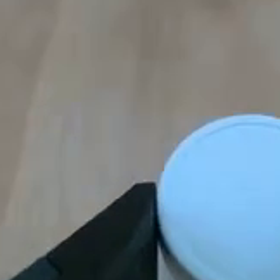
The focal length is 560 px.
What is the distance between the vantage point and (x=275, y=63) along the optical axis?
0.267 metres

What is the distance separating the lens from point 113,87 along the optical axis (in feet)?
0.869

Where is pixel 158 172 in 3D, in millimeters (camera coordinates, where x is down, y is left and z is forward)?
(13, -8, 233)

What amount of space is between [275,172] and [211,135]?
0.043 feet

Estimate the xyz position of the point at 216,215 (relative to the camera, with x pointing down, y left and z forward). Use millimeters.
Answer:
(12, -13, 94)

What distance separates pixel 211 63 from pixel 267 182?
0.181m

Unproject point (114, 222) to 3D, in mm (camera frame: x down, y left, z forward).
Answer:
(13, 4, 89)

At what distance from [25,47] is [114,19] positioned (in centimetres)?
4.8

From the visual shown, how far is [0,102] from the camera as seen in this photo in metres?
0.264

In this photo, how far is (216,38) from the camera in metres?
0.281

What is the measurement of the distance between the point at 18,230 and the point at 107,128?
2.28 inches

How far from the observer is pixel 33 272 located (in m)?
0.073

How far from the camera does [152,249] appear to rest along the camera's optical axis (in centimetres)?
9.5

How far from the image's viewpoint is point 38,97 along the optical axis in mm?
265

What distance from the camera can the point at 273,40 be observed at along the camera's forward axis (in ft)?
0.907

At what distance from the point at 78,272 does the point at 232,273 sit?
0.093 ft

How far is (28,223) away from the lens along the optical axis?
223 mm
